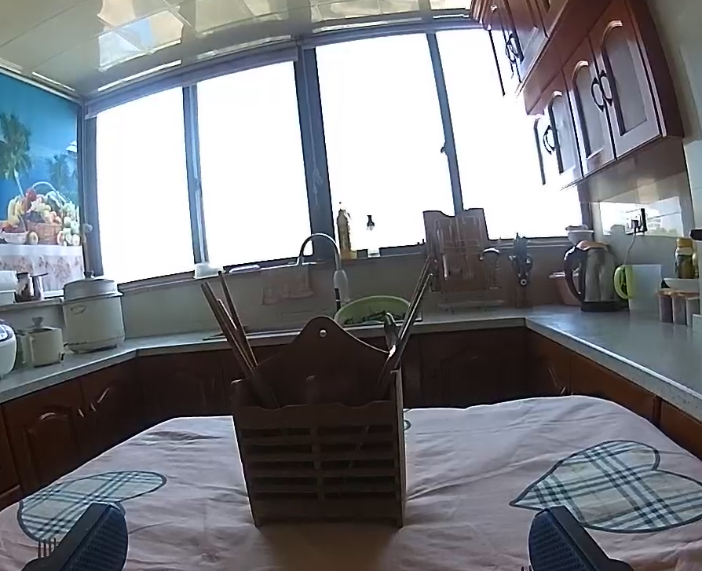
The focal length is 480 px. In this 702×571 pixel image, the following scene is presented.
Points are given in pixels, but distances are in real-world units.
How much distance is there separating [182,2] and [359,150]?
114.3 cm

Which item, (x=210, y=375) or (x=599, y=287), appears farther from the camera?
(x=210, y=375)

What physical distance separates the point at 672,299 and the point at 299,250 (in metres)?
1.744

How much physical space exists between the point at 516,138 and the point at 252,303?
1.541m

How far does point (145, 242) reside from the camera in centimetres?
254.8

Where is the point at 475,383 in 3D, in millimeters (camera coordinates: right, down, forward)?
(421, 320, 1565)

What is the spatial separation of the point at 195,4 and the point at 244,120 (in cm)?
73.6

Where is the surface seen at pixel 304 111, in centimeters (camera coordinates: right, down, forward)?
(-23.0, -91.3, 240.8)

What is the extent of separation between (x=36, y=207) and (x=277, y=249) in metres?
1.303

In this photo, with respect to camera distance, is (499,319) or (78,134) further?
(78,134)

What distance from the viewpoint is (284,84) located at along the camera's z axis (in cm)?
243.5

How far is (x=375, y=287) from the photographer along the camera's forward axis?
7.079ft

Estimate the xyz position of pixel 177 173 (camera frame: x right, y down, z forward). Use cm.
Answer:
(-94.4, -64.7, 251.6)

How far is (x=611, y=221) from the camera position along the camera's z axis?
198.0 cm

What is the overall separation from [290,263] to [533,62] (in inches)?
56.88

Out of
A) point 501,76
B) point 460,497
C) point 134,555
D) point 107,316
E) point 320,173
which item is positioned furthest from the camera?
point 320,173

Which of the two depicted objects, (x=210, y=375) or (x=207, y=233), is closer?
(x=210, y=375)

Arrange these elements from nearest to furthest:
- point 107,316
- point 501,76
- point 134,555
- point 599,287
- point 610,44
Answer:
point 134,555
point 610,44
point 599,287
point 107,316
point 501,76

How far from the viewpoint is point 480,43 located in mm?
2277

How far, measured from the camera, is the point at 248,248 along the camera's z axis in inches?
97.42

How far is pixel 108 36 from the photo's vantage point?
1962mm

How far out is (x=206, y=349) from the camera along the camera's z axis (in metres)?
1.696

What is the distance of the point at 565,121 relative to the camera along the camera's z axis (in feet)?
5.389
